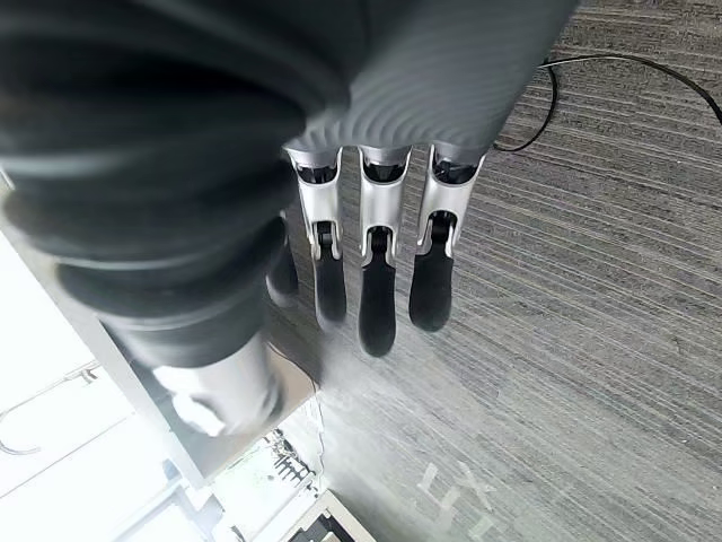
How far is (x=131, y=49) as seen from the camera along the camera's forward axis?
0.043m

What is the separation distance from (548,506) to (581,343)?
1.874 ft

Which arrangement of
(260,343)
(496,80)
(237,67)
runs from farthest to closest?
(260,343), (496,80), (237,67)

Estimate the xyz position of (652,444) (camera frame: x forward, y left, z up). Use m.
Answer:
(0.688, -0.600, -0.301)

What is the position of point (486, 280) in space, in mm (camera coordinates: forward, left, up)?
(789, -317, 20)

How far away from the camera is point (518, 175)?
659 mm

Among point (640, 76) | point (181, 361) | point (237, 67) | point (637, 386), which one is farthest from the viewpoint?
point (637, 386)

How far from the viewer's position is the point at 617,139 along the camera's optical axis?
21.48 inches

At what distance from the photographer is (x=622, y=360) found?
66.3 centimetres

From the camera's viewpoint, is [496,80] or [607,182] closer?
[496,80]

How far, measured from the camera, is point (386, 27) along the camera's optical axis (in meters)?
0.061

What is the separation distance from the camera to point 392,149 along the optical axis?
10.0cm

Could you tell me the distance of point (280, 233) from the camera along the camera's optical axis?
0.083m

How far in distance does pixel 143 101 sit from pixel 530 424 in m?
1.041

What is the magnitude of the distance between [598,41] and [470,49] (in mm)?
649

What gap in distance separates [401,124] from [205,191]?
52 millimetres

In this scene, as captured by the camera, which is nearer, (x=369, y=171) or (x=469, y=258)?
(x=369, y=171)

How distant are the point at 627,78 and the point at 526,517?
115.5 centimetres

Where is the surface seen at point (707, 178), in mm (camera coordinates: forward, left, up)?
(492, -512, 156)

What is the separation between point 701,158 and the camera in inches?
19.27

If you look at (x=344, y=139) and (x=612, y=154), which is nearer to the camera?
(x=344, y=139)

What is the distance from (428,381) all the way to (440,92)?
1108 millimetres

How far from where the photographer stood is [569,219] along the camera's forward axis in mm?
630
